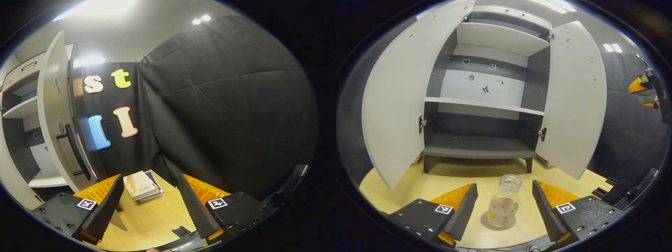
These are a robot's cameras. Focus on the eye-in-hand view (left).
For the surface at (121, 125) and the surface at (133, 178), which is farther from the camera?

surface at (121, 125)

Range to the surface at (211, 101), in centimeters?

62.1

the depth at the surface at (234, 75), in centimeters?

46.6

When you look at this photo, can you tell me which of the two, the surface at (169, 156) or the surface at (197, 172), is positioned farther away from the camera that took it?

surface at (169, 156)

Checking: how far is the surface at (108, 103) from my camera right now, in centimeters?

89.5

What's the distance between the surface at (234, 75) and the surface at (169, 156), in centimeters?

93.3

